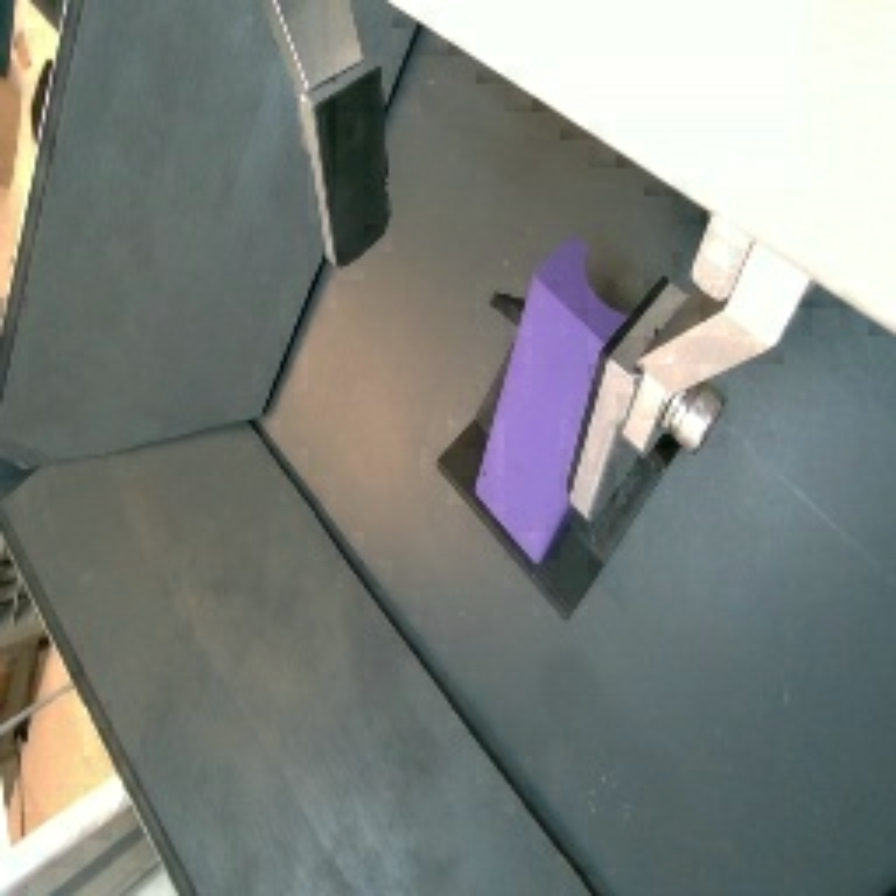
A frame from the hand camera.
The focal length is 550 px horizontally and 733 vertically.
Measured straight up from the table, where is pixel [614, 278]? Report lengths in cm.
It's 0.0cm up.
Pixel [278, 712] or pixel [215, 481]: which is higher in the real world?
It's pixel [278, 712].
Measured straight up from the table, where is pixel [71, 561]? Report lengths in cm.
Its height is 12.5cm.
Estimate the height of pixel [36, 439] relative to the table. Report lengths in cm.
Its height is 12.0cm.
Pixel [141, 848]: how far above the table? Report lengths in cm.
It's 13.5cm up.
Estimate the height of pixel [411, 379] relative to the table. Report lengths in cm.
Its height is 0.0cm.
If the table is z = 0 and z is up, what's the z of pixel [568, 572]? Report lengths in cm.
It's 2.3cm up.
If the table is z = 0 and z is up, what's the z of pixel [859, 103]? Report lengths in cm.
Its height is 29.7cm.
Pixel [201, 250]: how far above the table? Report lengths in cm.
Its height is 6.6cm.
